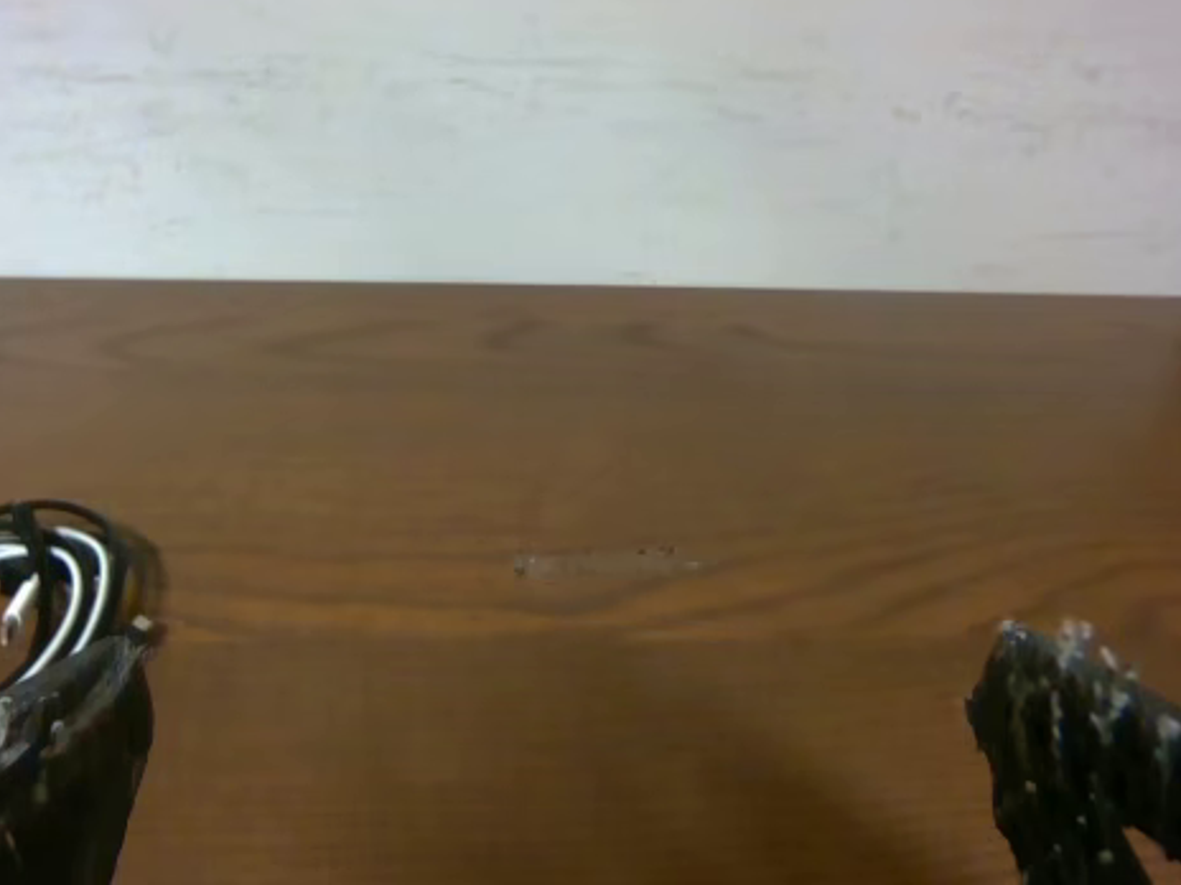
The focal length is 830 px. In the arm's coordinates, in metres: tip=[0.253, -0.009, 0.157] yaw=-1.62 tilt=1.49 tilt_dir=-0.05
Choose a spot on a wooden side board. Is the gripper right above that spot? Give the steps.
Wooden side board: pixel (484, 698)
Where the gripper would land: below the image
Gap right in the image: about -0.021 m
Gap up in the image: about 0.145 m
Image right, in the arm's axes = (cos(yaw), sin(yaw)) = (cos(-1.62), sin(-1.62)) = (-0.049, -0.999)
Image up, in the arm's axes = (-sin(yaw), cos(yaw)) = (0.999, -0.049)
Move = gap right * image right + gap up * image up = -0.021 * (-0.049, -0.999) + 0.145 * (0.999, -0.049) = (0.146, 0.014) m
New position = tip + move = (0.253, -0.009) + (0.146, 0.014) = (0.399, 0.005) m
Distance to move = sqrt(0.146^2 + 0.014^2) = 0.147 m
Lined up (within 0.02 m)? 0.147 >= 0.02, so no
